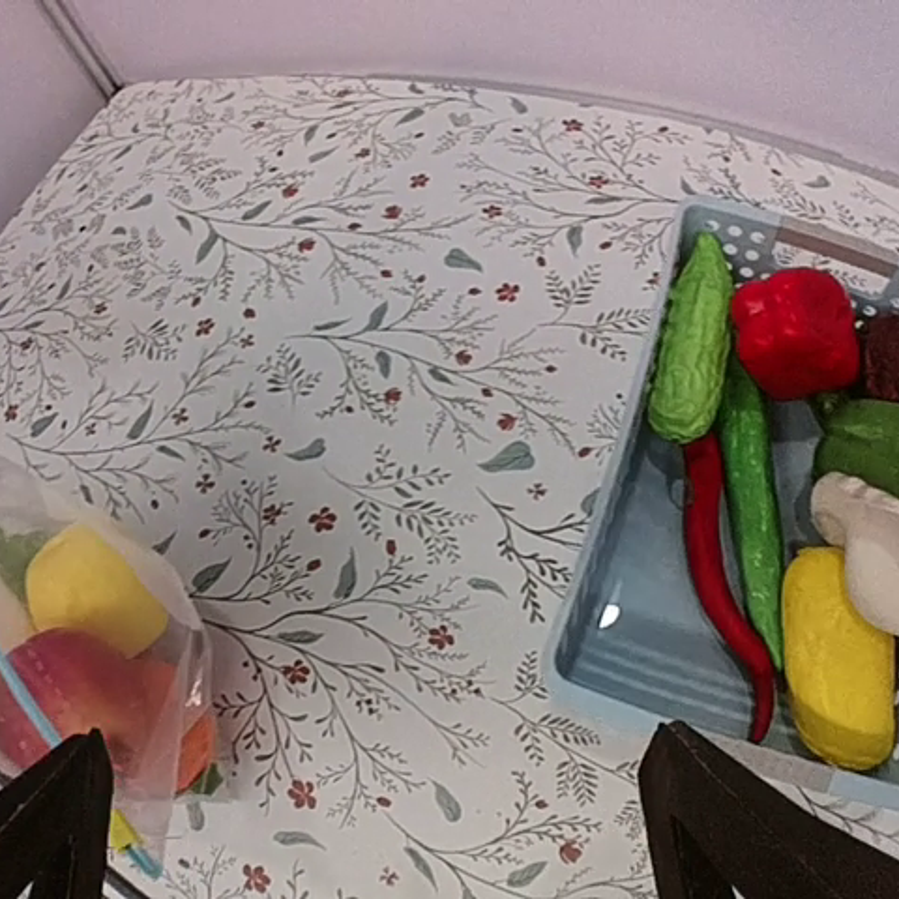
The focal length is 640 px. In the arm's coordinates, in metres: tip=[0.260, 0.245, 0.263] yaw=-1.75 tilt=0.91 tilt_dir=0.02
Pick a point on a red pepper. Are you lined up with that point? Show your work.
Red pepper: at (791, 317)
Spot straight below the gripper: (497, 736)
Error right in the picture ≈ 0.177 m
Error up in the picture ≈ 0.174 m
Picture right, in the arm's axes = (cos(yaw), sin(yaw)) = (cos(-1.75), sin(-1.75)) = (-0.178, -0.984)
Picture up, in the arm's axes = (-sin(yaw), cos(yaw)) = (0.984, -0.178)
Move = error right * picture right + error up * picture up = 0.177 * (-0.178, -0.984) + 0.174 * (0.984, -0.178) = (0.140, -0.205) m
New position = tip + move = (0.260, 0.245) + (0.140, -0.205) = (0.400, 0.040) m
Distance to move = sqrt(0.140^2 + (-0.205)^2) = 0.248 m
Lined up (within 0.02 m)? 0.248 >= 0.02, so no
